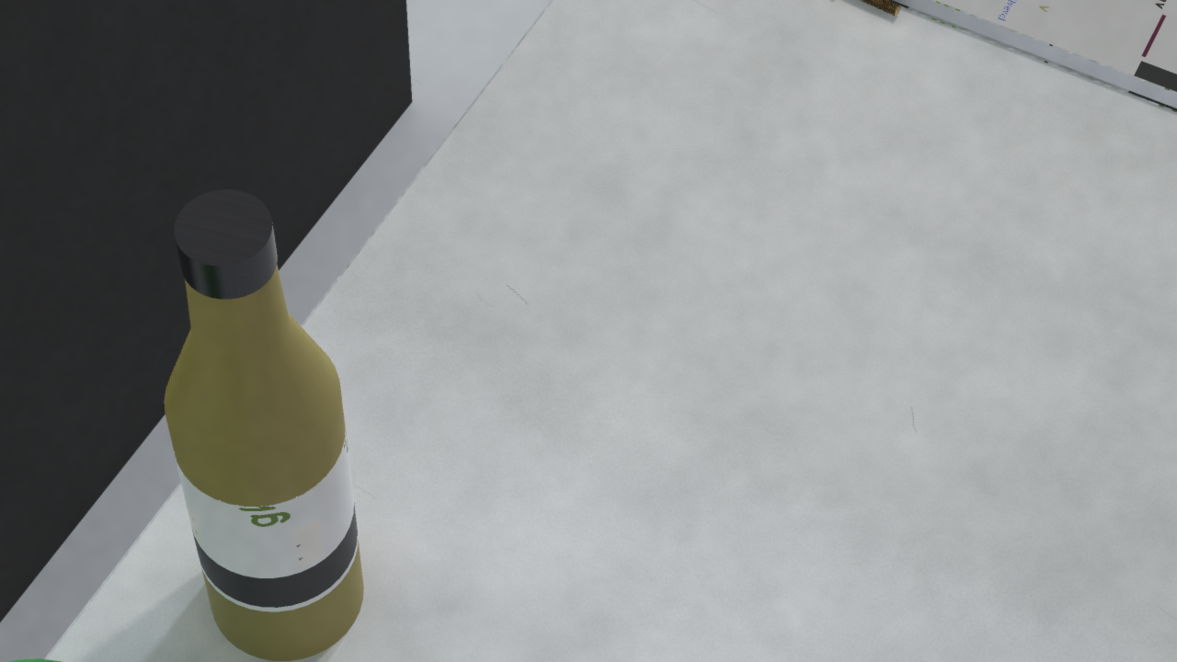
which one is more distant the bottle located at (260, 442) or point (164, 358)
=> point (164, 358)
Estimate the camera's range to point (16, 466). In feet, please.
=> 5.0
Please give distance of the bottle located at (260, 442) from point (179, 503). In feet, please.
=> 0.6
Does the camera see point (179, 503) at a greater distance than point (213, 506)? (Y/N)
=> Y
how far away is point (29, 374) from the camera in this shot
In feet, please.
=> 4.8
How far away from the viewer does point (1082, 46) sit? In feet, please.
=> 3.4
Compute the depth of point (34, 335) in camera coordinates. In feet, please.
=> 4.8
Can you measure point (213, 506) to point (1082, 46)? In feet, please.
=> 1.6
